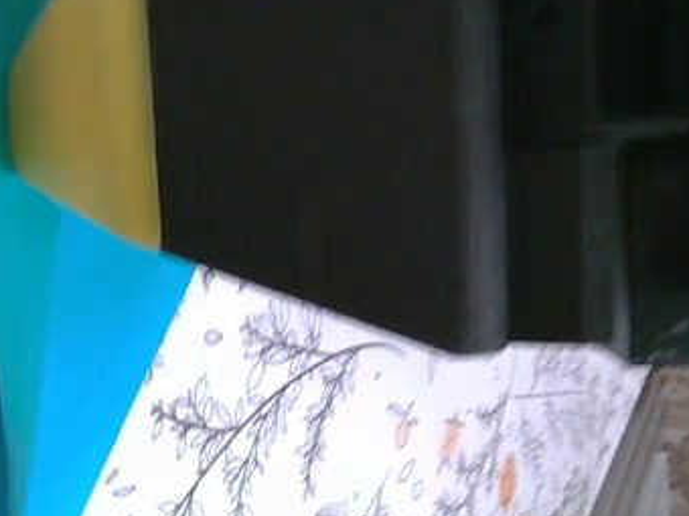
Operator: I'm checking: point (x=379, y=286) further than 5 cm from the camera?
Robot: yep
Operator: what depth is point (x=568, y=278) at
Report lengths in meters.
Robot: 0.080 m
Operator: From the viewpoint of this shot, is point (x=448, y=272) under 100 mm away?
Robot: yep
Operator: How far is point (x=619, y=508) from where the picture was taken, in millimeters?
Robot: 518 mm
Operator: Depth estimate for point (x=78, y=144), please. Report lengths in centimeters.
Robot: 8.7 cm
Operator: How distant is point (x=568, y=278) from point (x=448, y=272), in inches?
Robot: 0.5 in
